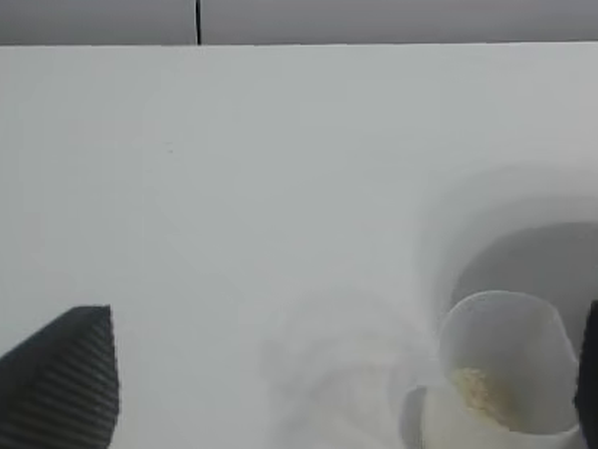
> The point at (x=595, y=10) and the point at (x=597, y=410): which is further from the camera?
The point at (x=595, y=10).
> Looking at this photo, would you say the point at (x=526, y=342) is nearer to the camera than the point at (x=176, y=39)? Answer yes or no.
Yes.
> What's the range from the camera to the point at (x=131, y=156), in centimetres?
48.7 centimeters.
